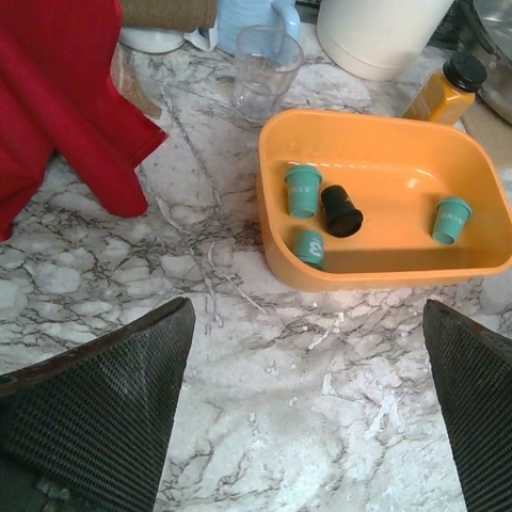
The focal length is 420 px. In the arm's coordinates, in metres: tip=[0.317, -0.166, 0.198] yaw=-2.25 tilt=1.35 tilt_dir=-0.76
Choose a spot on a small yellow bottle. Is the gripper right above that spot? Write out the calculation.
Small yellow bottle: at (443, 100)
Spot straight below the gripper: (219, 388)
Offset right in the image ≈ 0.188 m
Offset up in the image ≈ 0.280 m
Image right, in the arm's axes = (cos(yaw), sin(yaw)) = (cos(-2.25), sin(-2.25)) = (-0.628, -0.778)
Image up, in the arm's axes = (-sin(yaw), cos(yaw)) = (0.778, -0.628)
Move = offset right × image right + offset up × image up = 0.188 × (-0.628, -0.778) + 0.280 × (0.778, -0.628) = (0.100, -0.322) m
Goal = tip + move = (0.317, -0.166) + (0.100, -0.322) = (0.417, -0.488) m
Distance to move = √(0.100² + (-0.322)²) = 0.337 m
Lined up (within 0.02 m)? 0.337 ≥ 0.02, so no
